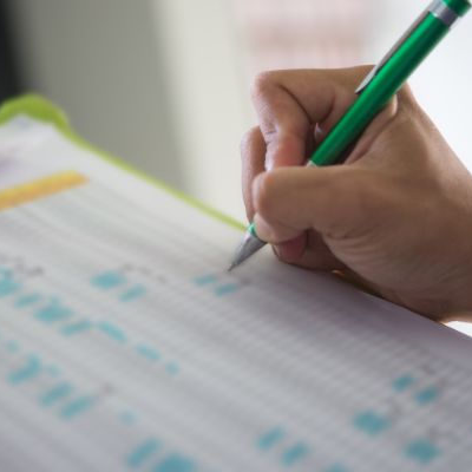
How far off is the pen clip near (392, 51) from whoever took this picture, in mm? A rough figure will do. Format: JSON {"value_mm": 382}
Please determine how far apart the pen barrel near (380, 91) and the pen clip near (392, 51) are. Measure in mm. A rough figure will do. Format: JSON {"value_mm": 14}
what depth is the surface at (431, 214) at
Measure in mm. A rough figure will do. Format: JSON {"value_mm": 385}
